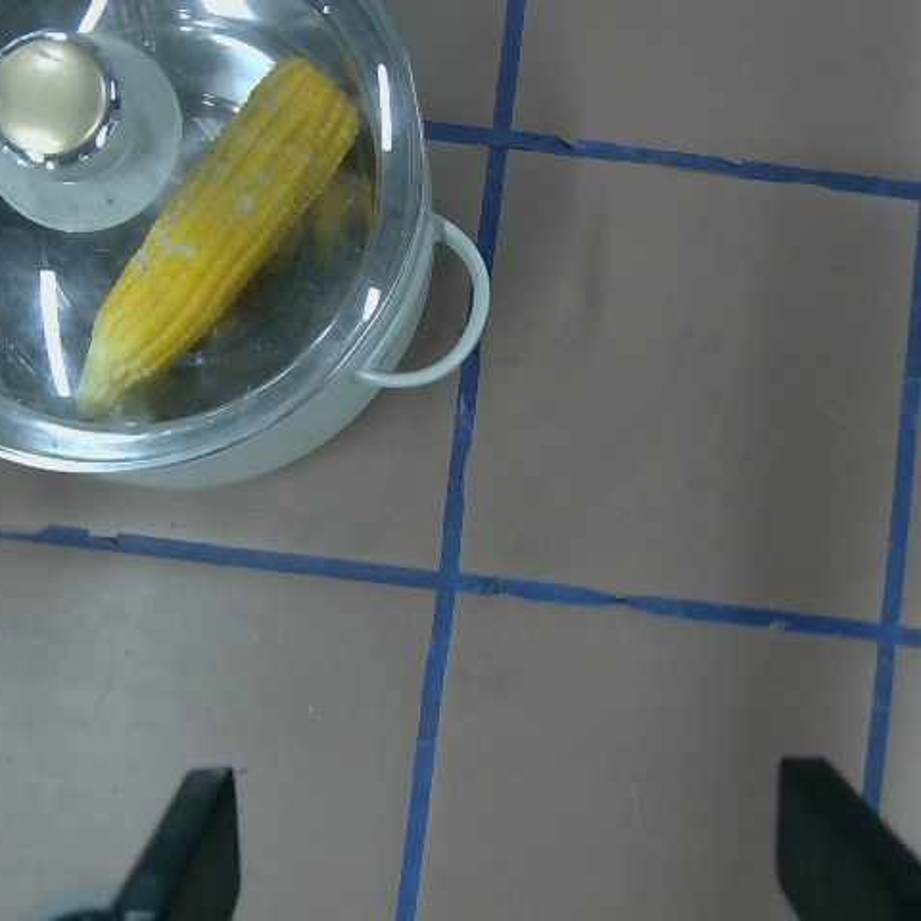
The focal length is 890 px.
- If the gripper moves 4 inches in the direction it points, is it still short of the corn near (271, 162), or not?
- Yes.
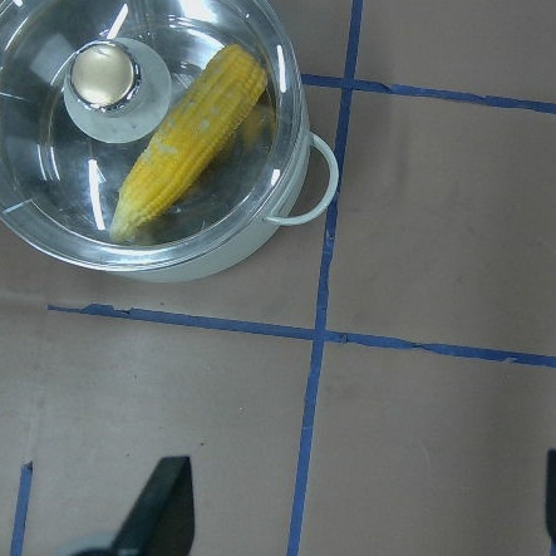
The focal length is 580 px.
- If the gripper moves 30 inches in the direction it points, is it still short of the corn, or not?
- No.
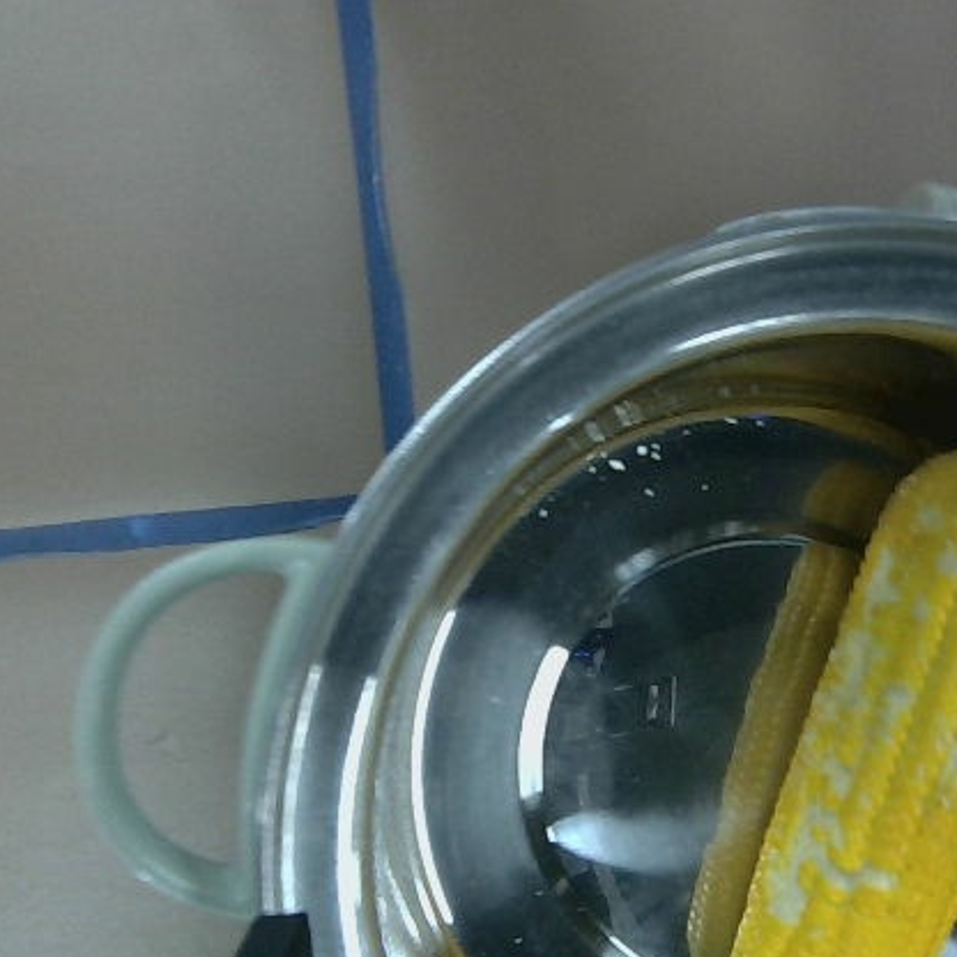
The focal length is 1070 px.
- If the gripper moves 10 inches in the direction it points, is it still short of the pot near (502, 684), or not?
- No.
